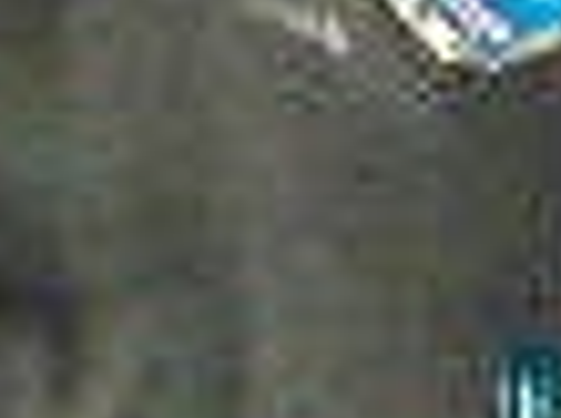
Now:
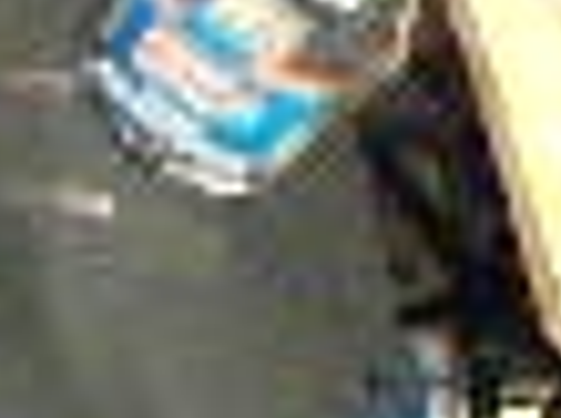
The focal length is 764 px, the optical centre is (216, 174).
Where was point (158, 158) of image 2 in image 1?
[399, 4]
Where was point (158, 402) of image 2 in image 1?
[342, 264]
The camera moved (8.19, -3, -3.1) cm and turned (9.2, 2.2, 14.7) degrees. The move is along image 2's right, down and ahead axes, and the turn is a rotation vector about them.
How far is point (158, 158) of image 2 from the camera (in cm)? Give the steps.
In image 1: (399, 4)
Lens distortion: small
Corrected for the turn = (399, 4) rotated by (-9.2, -2.2, -14.7) degrees = (332, 93)
Parallax in x = 332 - 158 = 174 px
Pixels from centre = 332 - 216 = 116 px
Depth = (focal length * move right - pixels from centre * move ahead) / parallax = (764 * 8.19 - 116 * (-3.1)) / 174 = (6257.16 - (-359.6)) / 174 = 6616.76 / 174 = 38.0 cm
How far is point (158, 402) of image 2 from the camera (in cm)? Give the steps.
In image 1: (342, 264)
Lens distortion: too large to triangulate
Depth by eye: about 34.1 cm
